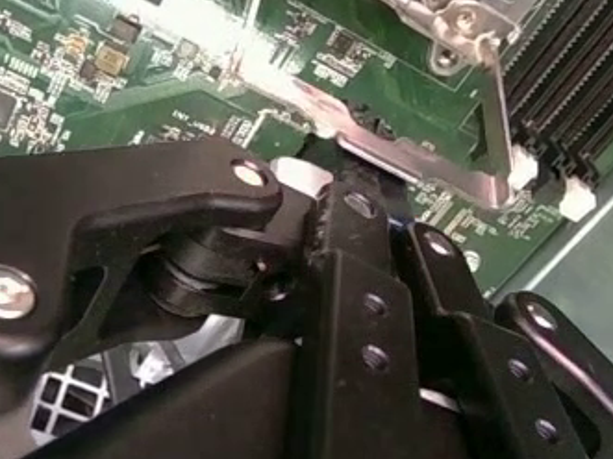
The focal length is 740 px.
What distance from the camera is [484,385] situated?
0.09 metres

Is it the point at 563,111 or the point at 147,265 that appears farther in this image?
the point at 563,111

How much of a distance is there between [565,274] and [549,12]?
0.257 ft

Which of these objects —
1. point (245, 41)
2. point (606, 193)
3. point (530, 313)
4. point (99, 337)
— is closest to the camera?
point (99, 337)

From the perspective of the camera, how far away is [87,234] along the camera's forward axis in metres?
0.09

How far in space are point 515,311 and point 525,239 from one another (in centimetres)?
11.4

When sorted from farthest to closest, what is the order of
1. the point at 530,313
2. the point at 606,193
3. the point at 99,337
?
the point at 606,193
the point at 530,313
the point at 99,337

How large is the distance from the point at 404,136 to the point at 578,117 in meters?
0.05

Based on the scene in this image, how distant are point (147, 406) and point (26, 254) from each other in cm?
2.0

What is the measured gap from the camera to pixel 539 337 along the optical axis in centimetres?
11.5

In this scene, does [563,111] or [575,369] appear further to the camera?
[563,111]

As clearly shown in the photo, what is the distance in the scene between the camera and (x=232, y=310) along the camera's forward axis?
11.2 cm

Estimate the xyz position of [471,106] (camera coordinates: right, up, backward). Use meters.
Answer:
(0.045, 0.034, -0.202)

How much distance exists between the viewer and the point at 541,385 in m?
0.10

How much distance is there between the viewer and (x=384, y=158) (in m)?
0.15

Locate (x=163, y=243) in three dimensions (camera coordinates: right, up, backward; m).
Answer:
(-0.021, -0.002, -0.108)

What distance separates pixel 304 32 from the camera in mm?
188

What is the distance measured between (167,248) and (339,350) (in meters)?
0.04

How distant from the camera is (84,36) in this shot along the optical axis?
0.619 ft

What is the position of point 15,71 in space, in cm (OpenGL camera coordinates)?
(-7.8, 4.2, -19.4)

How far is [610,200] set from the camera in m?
0.21

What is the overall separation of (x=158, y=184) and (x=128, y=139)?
113 millimetres

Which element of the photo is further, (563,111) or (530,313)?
(563,111)
